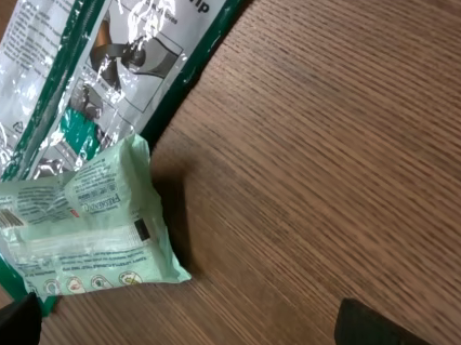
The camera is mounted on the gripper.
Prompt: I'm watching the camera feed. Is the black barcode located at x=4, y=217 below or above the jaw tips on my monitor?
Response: above

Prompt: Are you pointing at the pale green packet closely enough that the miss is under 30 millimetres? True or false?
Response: false

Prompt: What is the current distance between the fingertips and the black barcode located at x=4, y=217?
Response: roughly 156 millimetres

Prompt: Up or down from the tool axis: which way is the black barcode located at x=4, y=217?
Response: down

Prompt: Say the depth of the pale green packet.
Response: roughly 179 millimetres

